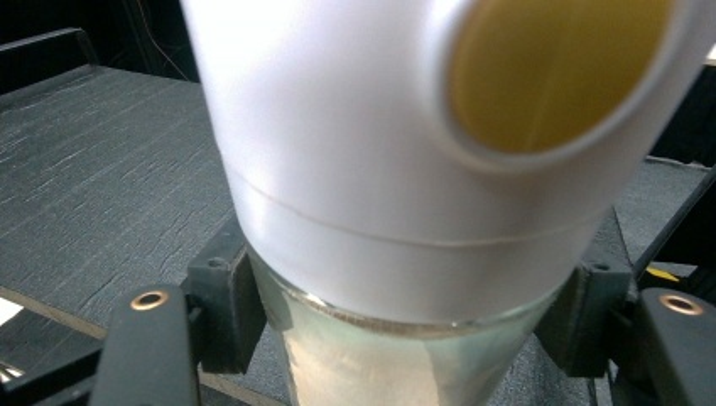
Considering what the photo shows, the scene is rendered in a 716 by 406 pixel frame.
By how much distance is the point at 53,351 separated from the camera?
28.5cm

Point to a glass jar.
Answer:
(372, 356)

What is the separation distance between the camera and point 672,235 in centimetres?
104.6

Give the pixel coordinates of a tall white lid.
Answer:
[397, 153]

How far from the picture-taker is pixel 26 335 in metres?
0.294

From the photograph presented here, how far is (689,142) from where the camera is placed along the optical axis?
69.29 inches

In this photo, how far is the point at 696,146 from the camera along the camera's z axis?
1759 millimetres

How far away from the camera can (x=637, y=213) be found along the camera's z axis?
1406mm

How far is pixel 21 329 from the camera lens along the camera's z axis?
0.981 ft
